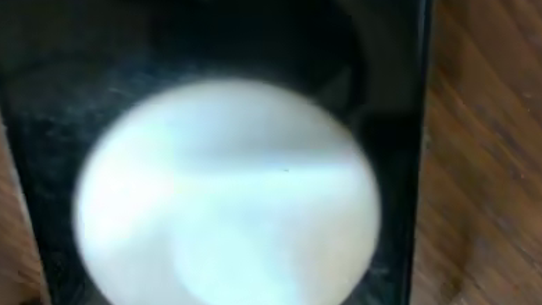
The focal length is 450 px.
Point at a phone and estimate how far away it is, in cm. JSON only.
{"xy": [295, 14], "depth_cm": 7.3}
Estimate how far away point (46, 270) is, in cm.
8.7
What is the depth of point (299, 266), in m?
0.087
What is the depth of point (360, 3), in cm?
7.3
